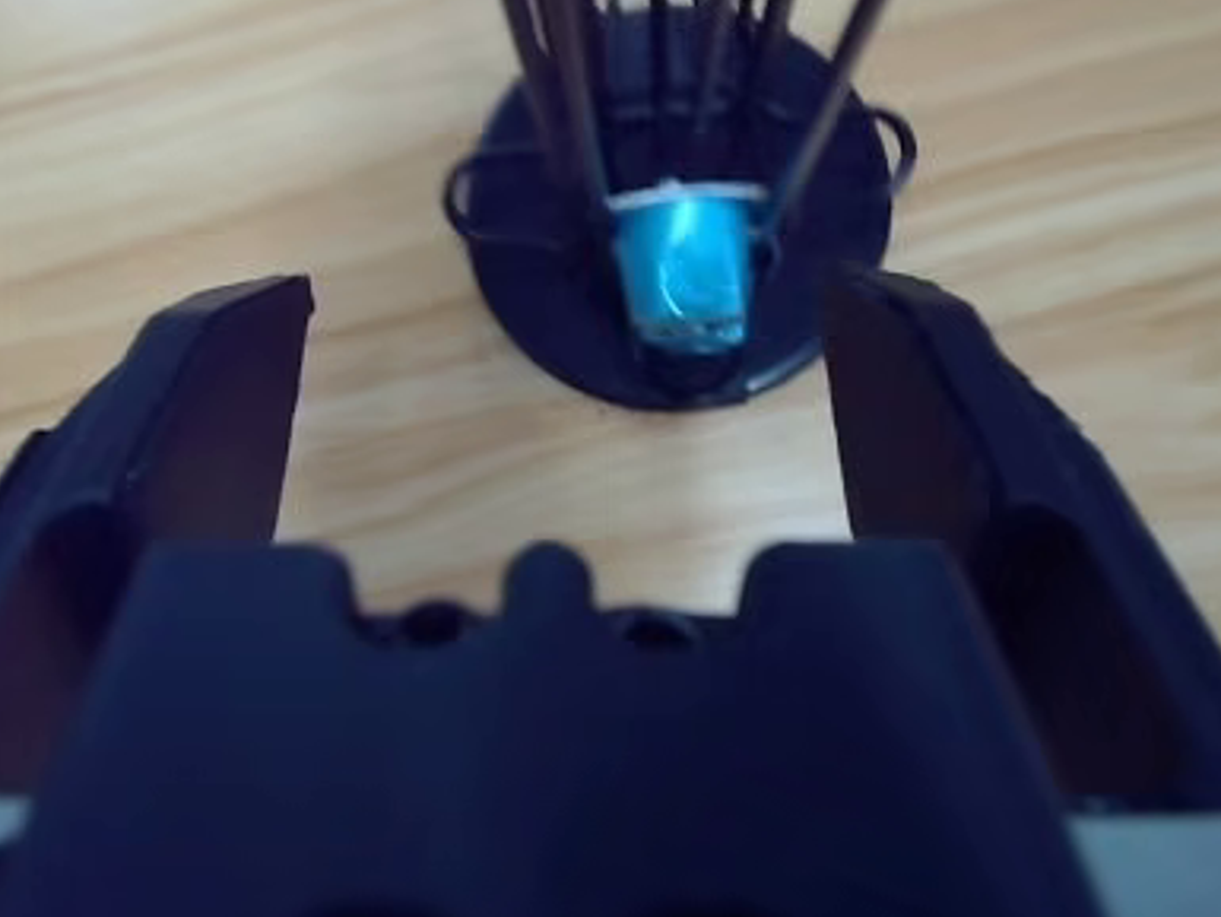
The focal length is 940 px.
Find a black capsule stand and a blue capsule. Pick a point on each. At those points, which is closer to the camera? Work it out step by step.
Black capsule stand: at (566, 303), depth ≈ 24.1 cm
Blue capsule: at (680, 268), depth ≈ 17.6 cm
Depths: 17.6 < 24.1
Answer: blue capsule
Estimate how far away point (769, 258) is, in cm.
23.1
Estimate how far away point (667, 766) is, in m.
0.047
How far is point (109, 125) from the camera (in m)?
0.275
